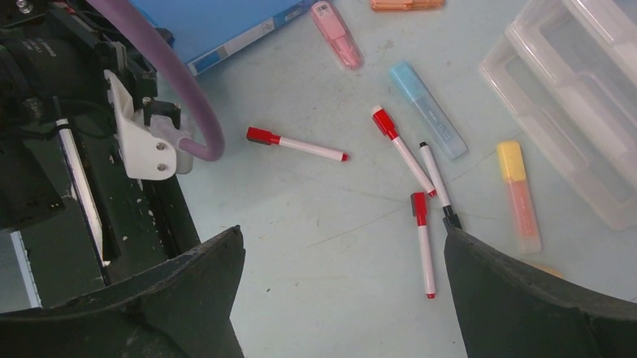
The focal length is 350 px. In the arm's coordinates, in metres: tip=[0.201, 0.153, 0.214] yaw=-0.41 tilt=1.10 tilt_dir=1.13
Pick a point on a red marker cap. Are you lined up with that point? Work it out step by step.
Red marker cap: at (381, 118)
Going straight down, the gripper lands at: (335, 254)
Offset right in the image ≈ 0.048 m
Offset up in the image ≈ 0.140 m
Image right, in the arm's axes = (cos(yaw), sin(yaw)) = (cos(-0.41), sin(-0.41)) = (0.917, -0.399)
Image up, in the arm's axes = (-sin(yaw), cos(yaw)) = (0.399, 0.917)
Move = offset right · image right + offset up · image up = 0.048 · (0.917, -0.399) + 0.140 · (0.399, 0.917) = (0.100, 0.109) m
Goal = tip + move = (0.201, 0.153) + (0.100, 0.109) = (0.301, 0.262) m
Length of the move = √(0.100² + 0.109²) = 0.148 m
Lined up (within 0.02 m)? 0.148 ≥ 0.02, so no
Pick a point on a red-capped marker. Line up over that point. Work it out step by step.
Red-capped marker: at (259, 135)
Going straight down, the gripper lands at: (335, 254)
Offset right in the image ≈ -0.078 m
Offset up in the image ≈ 0.119 m
Image right, in the arm's axes = (cos(yaw), sin(yaw)) = (cos(-0.41), sin(-0.41)) = (0.917, -0.399)
Image up, in the arm's axes = (-sin(yaw), cos(yaw)) = (0.399, 0.917)
Move = offset right · image right + offset up · image up = -0.078 · (0.917, -0.399) + 0.119 · (0.399, 0.917) = (-0.024, 0.140) m
Goal = tip + move = (0.201, 0.153) + (-0.024, 0.140) = (0.177, 0.293) m
Length of the move = √((-0.024)² + 0.140²) = 0.142 m
Lined up before moving (within 0.02 m)? 0.142 ≥ 0.02, so no
